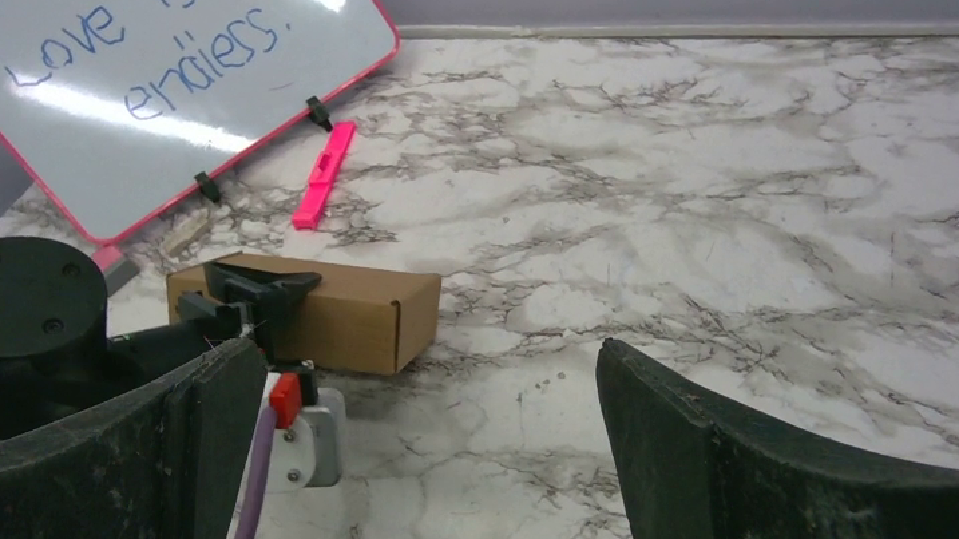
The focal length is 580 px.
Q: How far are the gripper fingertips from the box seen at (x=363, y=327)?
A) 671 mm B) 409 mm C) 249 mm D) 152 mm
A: C
